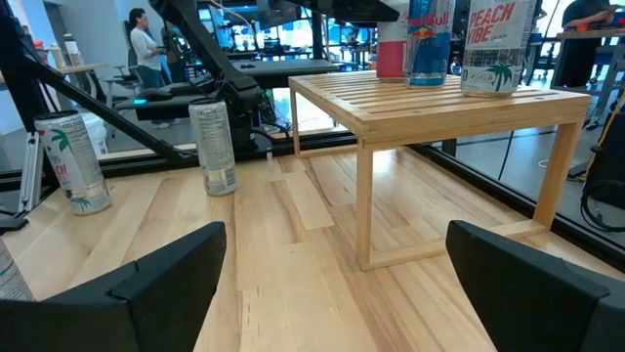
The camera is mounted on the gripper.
left or right: which way does the blue can near <424, 77> go to reach the tall white can near <207, 109>? Answer: left
What direction should the gripper shift laterally to get farther from the red-and-white can near <392, 29>? Answer: left
In the image, is the red-and-white can near <392, 29> down or up with respect to the tall white can near <207, 109>? Answer: up
Is the gripper's fingertip position past the red-and-white can near <392, 29> after moving 20cm forward? Answer: no
